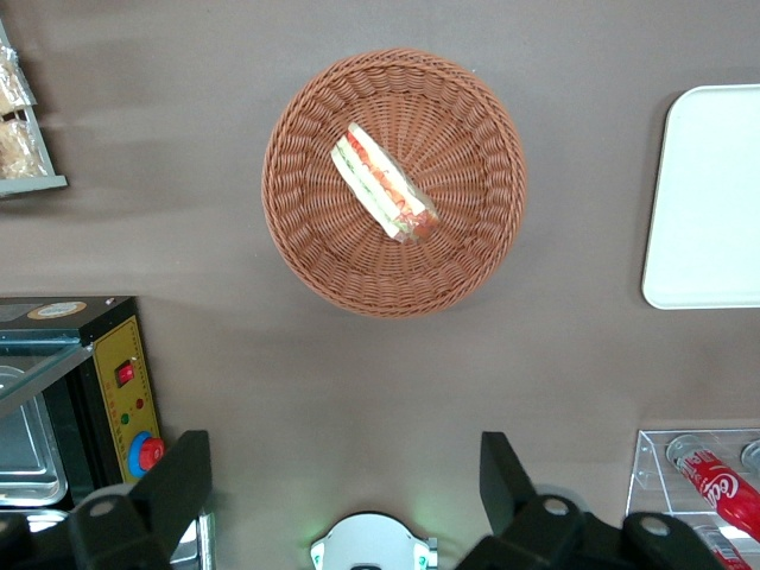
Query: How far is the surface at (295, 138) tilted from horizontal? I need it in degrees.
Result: 62°.
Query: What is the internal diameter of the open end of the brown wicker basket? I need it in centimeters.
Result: 27.4 cm.
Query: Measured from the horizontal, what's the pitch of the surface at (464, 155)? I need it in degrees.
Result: 3°.
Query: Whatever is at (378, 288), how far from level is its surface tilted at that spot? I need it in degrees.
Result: 50°.
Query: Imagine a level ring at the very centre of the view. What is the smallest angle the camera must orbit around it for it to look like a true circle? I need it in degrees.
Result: 17°.
